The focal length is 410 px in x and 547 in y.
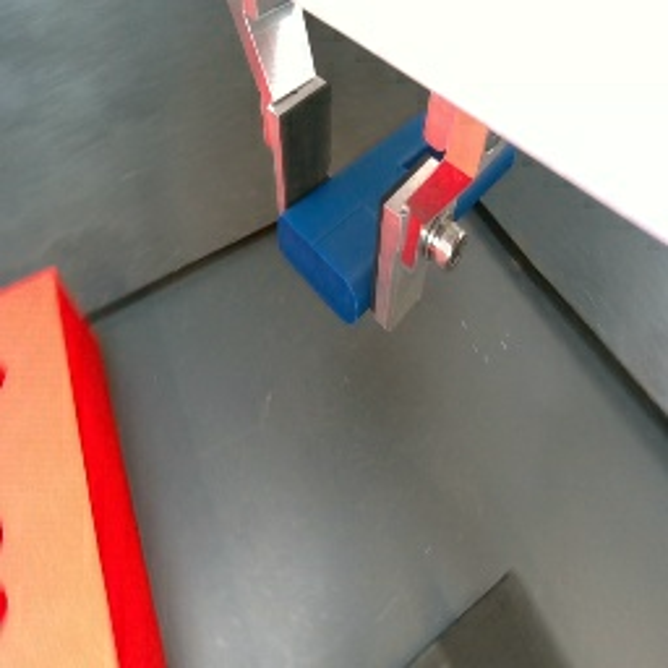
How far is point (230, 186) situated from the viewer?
264mm

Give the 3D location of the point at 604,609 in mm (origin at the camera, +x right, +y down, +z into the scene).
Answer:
(123, 91, 178)

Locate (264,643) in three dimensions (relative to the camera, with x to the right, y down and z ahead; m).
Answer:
(-0.027, 0.101, 0.176)

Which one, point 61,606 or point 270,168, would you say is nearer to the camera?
point 61,606

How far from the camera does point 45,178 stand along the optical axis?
0.230m

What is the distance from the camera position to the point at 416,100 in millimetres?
300

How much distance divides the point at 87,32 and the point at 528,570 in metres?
0.312

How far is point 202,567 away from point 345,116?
0.229 meters

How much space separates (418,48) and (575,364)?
21.1 centimetres

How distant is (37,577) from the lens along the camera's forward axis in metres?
0.143

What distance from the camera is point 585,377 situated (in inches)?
9.01

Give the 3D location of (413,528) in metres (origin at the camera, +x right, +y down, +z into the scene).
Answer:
(0.042, 0.070, 0.195)

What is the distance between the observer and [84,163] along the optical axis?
0.773 feet

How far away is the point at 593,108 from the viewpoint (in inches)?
2.22

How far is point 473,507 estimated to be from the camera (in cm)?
19.9

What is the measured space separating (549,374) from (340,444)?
0.123 meters

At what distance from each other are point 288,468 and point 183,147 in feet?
0.527

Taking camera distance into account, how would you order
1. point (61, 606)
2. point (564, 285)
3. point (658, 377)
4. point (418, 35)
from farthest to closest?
point (564, 285) → point (658, 377) → point (61, 606) → point (418, 35)

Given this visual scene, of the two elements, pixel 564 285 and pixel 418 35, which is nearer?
pixel 418 35

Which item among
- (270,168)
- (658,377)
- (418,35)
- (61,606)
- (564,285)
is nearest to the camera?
(418,35)

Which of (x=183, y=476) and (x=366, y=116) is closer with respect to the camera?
(x=183, y=476)

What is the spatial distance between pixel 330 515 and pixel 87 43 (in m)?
0.236

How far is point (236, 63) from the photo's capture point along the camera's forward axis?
255mm
